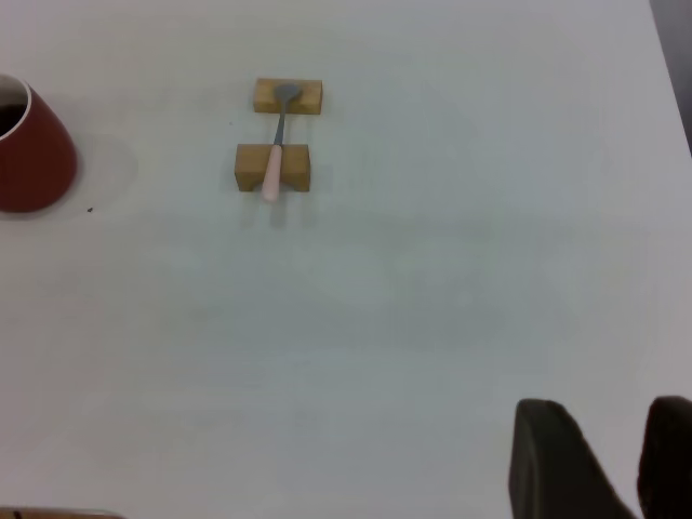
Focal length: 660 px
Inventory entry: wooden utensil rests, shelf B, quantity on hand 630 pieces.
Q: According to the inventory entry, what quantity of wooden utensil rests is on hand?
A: 630 pieces
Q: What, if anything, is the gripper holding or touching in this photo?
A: The gripper is not holding or touching any object.
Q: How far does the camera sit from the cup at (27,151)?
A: The camera is separated from the cup at (27,151) by 20.4 inches.
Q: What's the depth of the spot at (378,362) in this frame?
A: The spot at (378,362) appears at a camera distance of 19.7 inches.
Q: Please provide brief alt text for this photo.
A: Pink-handled utensil resting across two wooden blocks
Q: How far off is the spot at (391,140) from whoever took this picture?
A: The photo places the spot at (391,140) at a depth of 23.9 inches.
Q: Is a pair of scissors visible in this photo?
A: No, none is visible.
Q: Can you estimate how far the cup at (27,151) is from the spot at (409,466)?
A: The spot at (409,466) and the cup at (27,151) sit about 14.8 inches from each other.
